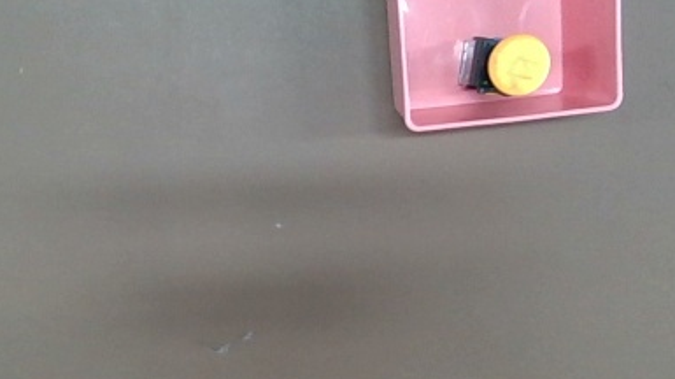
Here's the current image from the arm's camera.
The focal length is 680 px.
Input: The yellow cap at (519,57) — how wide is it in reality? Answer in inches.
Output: 1.5 inches
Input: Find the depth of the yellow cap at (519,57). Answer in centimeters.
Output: 42.8 centimeters
